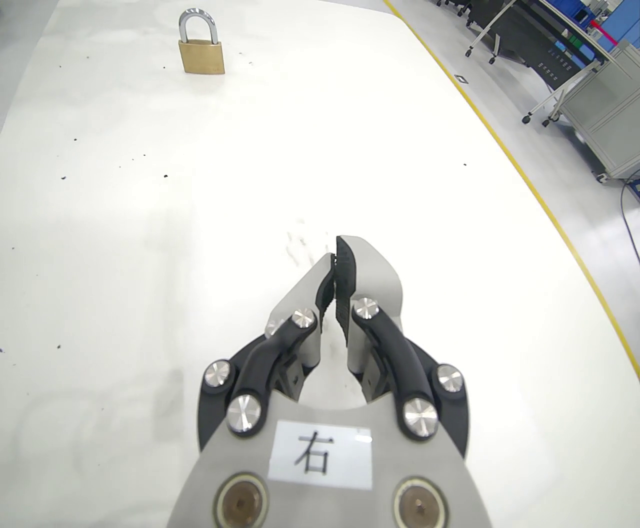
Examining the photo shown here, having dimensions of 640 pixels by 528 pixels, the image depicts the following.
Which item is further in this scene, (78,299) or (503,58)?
(503,58)

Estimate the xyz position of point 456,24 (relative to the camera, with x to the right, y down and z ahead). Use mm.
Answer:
(1758, -3010, 2952)

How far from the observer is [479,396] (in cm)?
18.1

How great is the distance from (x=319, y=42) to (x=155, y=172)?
325mm

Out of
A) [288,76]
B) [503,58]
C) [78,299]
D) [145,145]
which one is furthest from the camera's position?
[503,58]

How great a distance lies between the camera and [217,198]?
0.20 metres

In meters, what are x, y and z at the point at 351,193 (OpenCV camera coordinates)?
(0.028, -0.057, 0.238)

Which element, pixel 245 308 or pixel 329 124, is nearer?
pixel 245 308

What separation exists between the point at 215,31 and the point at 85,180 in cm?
20.6

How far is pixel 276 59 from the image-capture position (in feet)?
1.02

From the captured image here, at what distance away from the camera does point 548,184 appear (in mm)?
1731

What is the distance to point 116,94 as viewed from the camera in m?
0.23

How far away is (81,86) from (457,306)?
449 millimetres

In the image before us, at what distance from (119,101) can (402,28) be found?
20.09 inches

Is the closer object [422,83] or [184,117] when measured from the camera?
[184,117]

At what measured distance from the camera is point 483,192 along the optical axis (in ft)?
0.95

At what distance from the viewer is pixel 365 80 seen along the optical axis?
1.096 ft

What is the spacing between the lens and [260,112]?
262mm

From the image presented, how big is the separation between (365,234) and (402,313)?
76 millimetres

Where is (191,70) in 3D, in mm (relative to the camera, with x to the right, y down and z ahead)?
(-154, -210, 263)

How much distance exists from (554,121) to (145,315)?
140.33 inches

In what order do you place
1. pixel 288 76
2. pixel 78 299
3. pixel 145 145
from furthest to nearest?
1. pixel 288 76
2. pixel 145 145
3. pixel 78 299

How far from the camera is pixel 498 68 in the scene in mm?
2544
